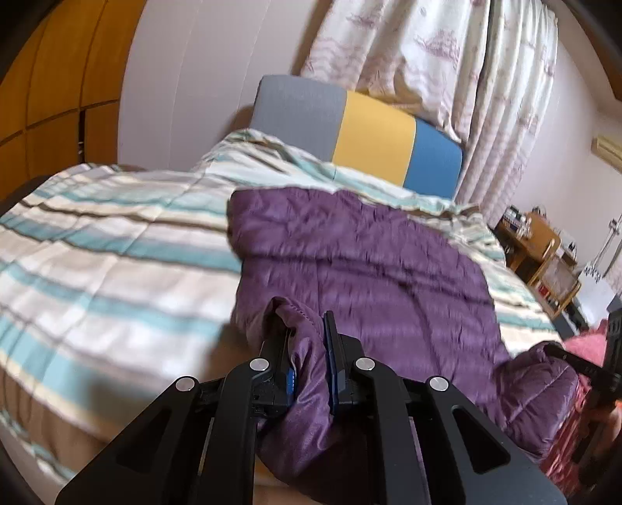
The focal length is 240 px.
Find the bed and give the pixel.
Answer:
[97,241]

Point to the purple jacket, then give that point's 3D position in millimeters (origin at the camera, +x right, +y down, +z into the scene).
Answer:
(350, 256), at (53, -5, 321)

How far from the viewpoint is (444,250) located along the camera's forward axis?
47.2cm

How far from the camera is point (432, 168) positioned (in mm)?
1076

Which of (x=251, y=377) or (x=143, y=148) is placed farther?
(x=143, y=148)

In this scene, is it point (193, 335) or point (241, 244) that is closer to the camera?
point (193, 335)

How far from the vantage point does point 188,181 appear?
0.43 meters

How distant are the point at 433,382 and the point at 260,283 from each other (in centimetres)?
22.0

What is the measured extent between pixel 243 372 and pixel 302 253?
24.0 centimetres

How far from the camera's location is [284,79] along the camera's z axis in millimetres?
824

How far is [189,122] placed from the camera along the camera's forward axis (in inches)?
42.22

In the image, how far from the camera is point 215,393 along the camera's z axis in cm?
6.8

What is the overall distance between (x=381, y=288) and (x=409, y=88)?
1.13 meters

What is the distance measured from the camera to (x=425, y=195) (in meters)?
1.11

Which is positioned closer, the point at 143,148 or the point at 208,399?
the point at 208,399

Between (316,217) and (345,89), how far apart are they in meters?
0.90

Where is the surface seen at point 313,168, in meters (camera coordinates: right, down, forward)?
(0.009, -0.365, 0.907)

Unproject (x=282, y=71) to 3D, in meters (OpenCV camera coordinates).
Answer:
(-0.151, -0.993, 0.967)

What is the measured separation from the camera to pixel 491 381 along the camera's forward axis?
0.721 ft
